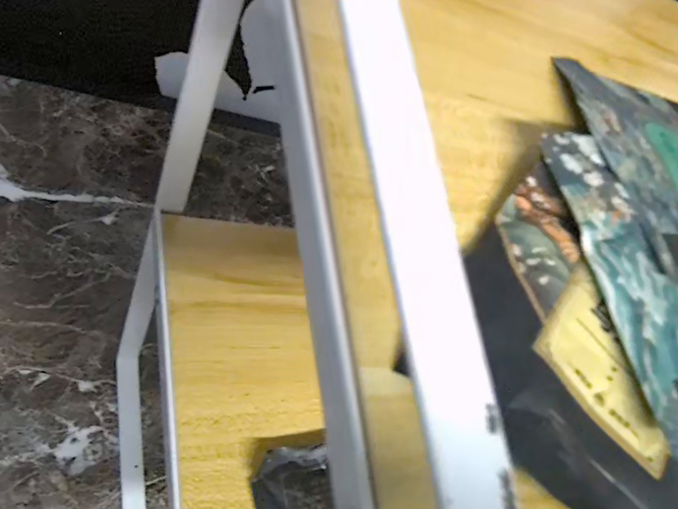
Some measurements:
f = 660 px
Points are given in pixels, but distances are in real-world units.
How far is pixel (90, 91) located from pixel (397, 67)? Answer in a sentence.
My estimate is 18.4 inches.

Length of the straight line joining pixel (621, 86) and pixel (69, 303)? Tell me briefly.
Roughly 14.6 inches.

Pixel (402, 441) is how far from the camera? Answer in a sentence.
Pixel (402, 441) sits about 4.3 inches away.

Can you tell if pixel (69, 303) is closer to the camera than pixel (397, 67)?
no

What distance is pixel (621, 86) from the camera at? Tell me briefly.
7.4 inches from the camera.

